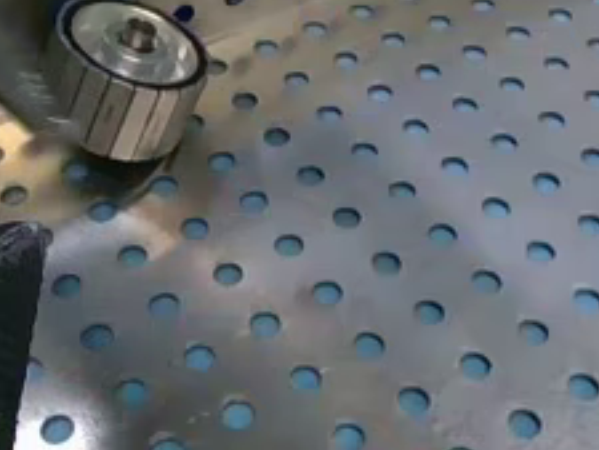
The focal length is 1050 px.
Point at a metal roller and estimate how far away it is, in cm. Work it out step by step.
Position in the image: (123, 62)
Edges: (97, 152), (145, 5)
Size in pixels = sqrt((145 - 97)**2 + (152 - 5)**2) = 155 px
Physical size ~ 3.6 cm
Distance = focal length * physical size / size in pixels = 1050 * 3.6 / 155 = 24.4 cm
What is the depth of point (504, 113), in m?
0.25
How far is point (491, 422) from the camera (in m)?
0.20
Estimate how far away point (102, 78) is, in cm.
21.7
